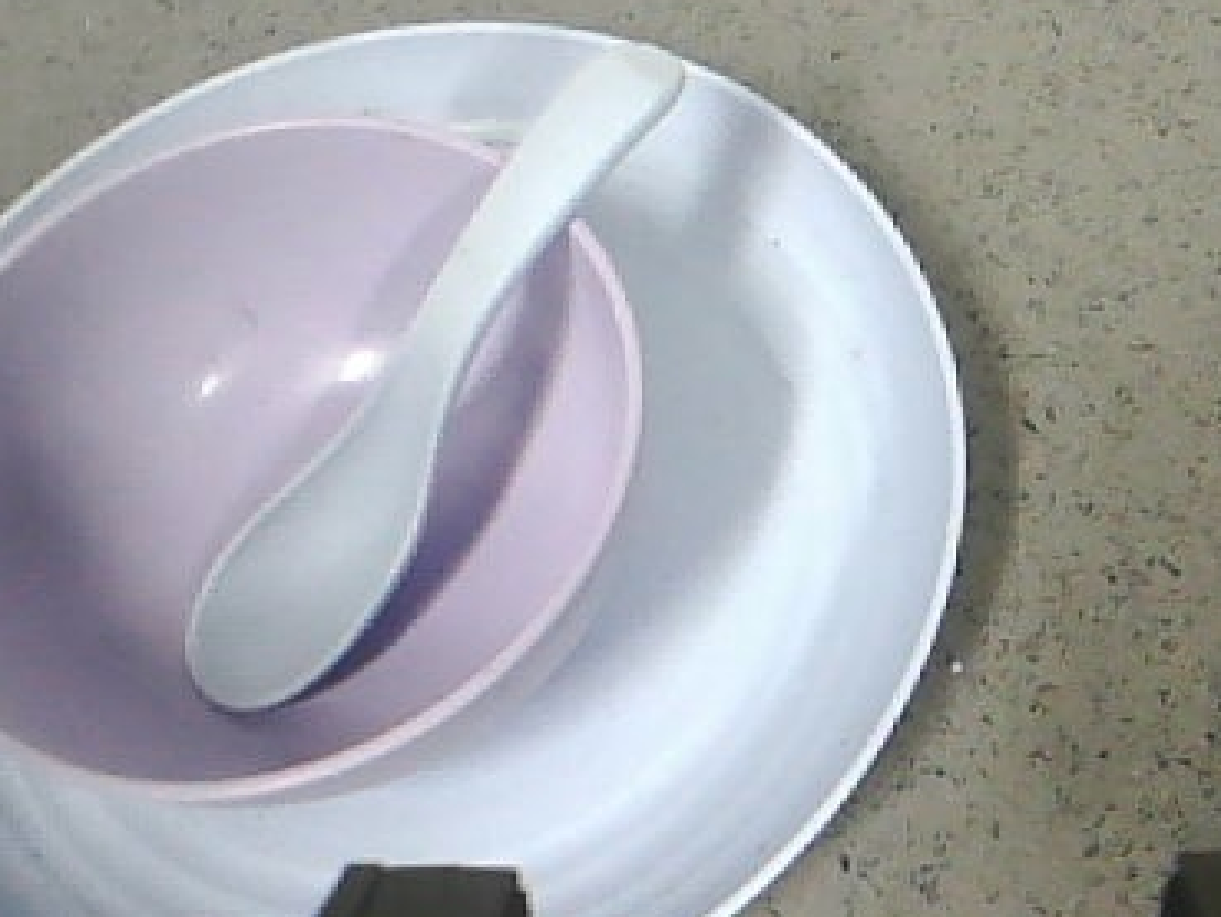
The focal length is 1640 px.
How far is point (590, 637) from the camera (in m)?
0.324
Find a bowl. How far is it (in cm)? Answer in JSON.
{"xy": [84, 362], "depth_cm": 32.5}
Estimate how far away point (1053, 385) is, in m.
0.350
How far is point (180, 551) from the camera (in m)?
0.334
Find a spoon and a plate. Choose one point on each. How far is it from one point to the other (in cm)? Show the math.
Spoon: at (415, 362), depth ≈ 30.8 cm
Plate: at (779, 630), depth ≈ 32.2 cm
Gap across the image ≈ 8.5 cm
Depth gap = 32.2 - 30.8 = 1.4 cm
Straight-line distance = √(gap across the image² + depth gap²) = √(8.5² + 1.4²) = 8.6 cm
